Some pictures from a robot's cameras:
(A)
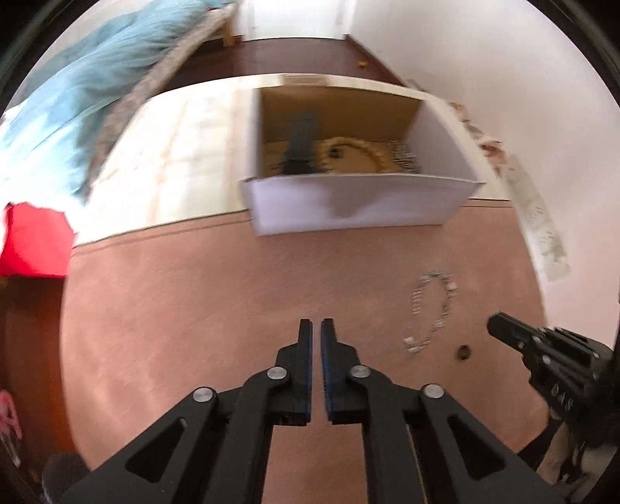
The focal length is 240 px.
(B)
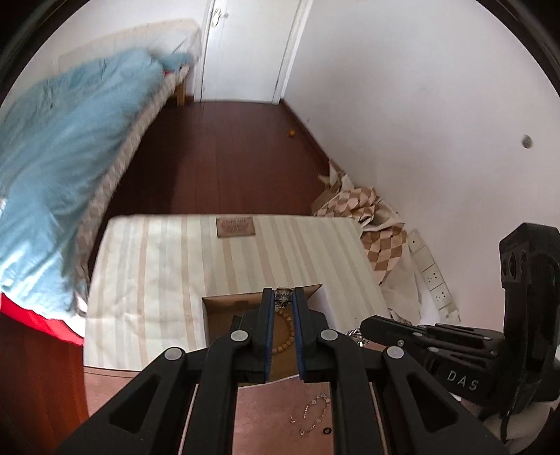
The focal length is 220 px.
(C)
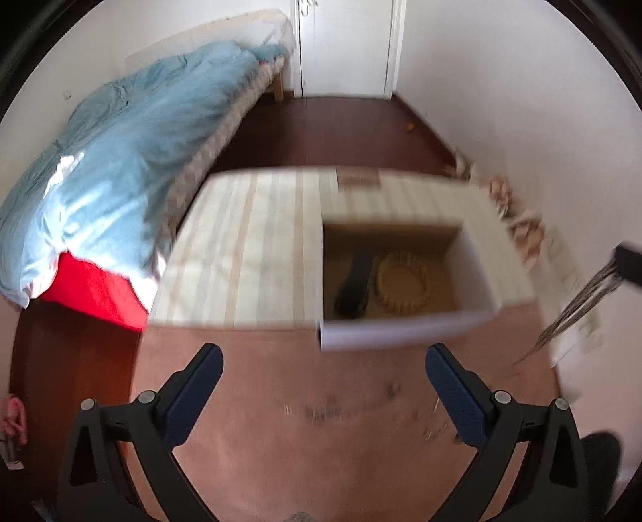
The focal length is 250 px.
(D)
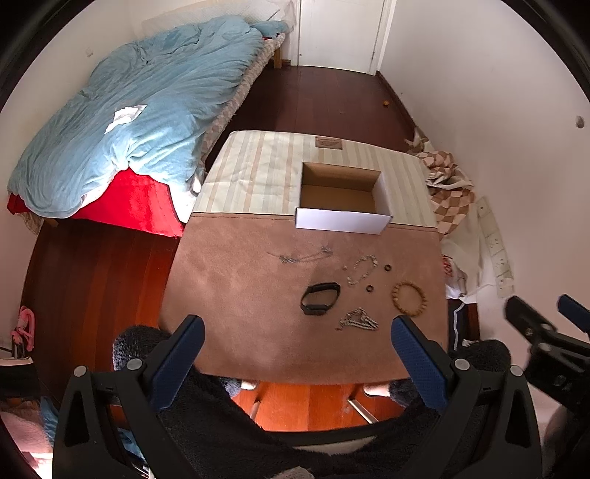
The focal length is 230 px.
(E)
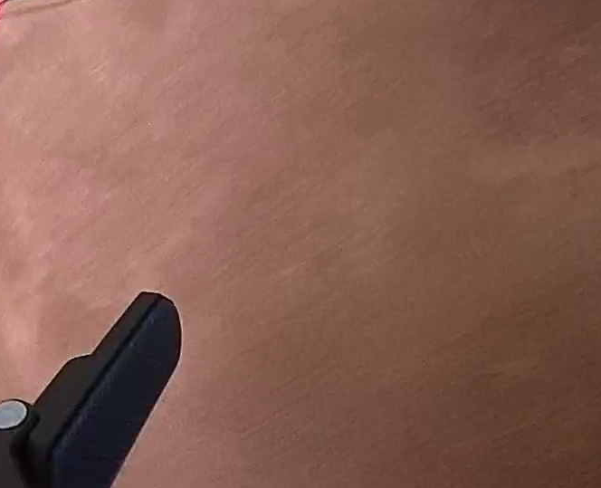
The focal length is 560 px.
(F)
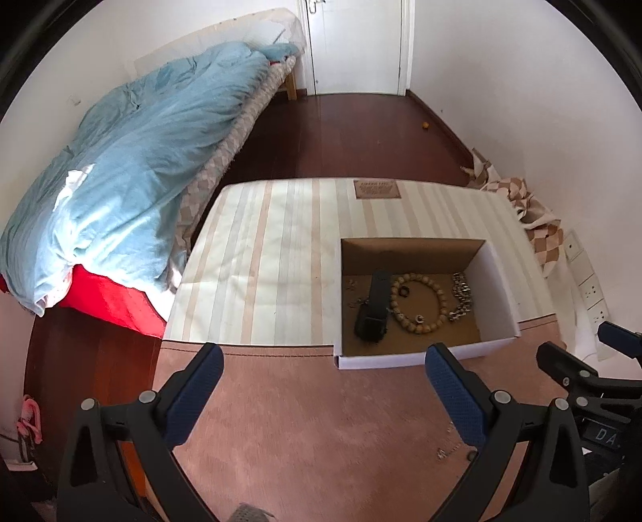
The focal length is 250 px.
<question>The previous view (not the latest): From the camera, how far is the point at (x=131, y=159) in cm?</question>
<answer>19.1 centimetres</answer>
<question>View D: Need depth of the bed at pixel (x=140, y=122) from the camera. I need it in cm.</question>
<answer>39.1 centimetres</answer>
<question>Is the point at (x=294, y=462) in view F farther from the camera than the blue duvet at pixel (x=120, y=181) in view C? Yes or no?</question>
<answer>no</answer>
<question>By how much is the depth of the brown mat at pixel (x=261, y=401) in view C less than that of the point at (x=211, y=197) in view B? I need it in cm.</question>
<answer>83.8 centimetres</answer>
